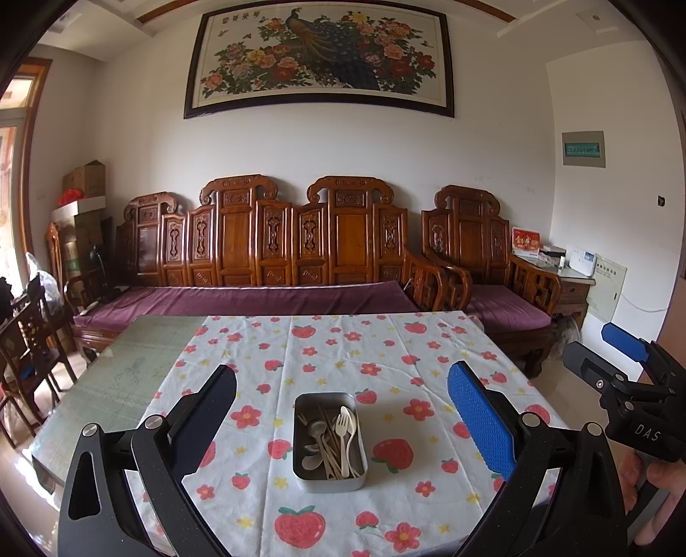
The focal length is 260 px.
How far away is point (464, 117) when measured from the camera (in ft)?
4.519

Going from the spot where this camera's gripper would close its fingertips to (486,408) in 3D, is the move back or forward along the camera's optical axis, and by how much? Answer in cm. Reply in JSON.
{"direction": "back", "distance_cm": 6.2}

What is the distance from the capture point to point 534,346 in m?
1.162

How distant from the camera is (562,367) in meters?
1.323

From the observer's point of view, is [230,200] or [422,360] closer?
[422,360]

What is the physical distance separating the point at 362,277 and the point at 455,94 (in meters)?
1.450

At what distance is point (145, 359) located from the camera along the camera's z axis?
0.634m

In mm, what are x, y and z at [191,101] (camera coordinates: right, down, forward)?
(-1013, -1273, 1203)

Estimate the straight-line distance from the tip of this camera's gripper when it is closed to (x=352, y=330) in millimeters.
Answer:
748

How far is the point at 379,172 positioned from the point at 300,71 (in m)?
0.865

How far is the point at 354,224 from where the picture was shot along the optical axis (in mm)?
1540

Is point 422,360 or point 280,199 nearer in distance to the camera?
point 422,360

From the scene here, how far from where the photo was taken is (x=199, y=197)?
4.708 feet

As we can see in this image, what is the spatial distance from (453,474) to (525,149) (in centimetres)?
216.8

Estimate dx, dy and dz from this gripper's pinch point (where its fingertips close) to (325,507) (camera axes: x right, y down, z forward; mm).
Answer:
(-27, 316, 192)

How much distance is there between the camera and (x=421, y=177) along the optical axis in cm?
152.9

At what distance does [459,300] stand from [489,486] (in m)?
0.981

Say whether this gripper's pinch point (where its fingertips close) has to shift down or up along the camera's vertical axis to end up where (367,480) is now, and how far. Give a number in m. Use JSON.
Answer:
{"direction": "down", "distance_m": 0.297}

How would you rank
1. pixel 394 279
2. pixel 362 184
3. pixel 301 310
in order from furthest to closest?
1. pixel 394 279
2. pixel 362 184
3. pixel 301 310

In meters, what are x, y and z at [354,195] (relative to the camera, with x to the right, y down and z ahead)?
(0.073, -0.575, 1.509)

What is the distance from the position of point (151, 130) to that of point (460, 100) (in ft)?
7.189

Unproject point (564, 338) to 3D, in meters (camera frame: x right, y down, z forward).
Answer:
(1.597, 0.336, 1.372)

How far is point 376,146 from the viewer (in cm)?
145.0

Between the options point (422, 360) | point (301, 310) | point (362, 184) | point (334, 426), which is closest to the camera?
point (334, 426)

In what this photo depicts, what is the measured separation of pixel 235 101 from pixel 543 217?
244.2 cm

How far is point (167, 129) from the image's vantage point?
4.143 feet
